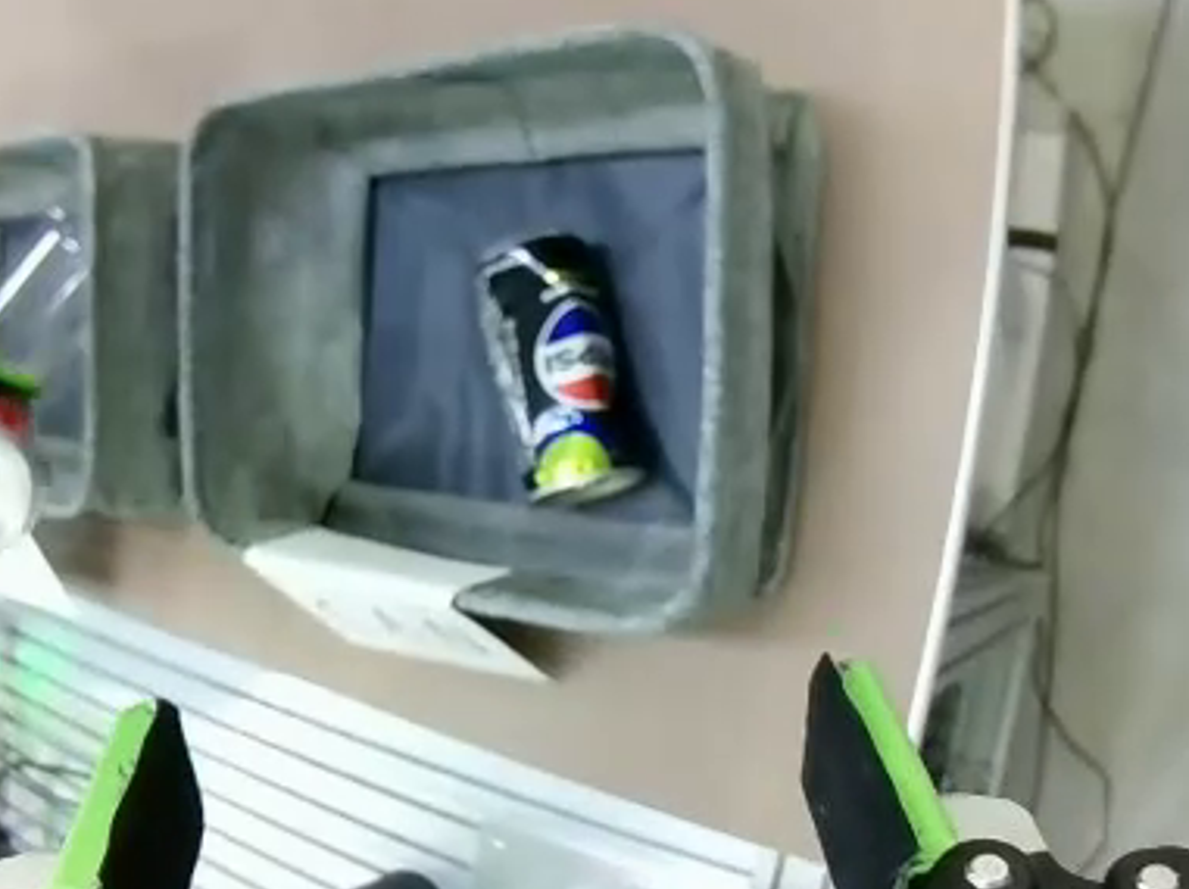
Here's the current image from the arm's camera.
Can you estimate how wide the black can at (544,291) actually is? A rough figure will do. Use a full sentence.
The width across the black can at (544,291) works out to 5 cm.
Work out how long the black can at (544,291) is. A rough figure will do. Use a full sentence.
The actual length of the black can at (544,291) is close to 12 cm.
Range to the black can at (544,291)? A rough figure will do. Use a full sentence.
The estimated depth of the black can at (544,291) from the camera is 48 cm.
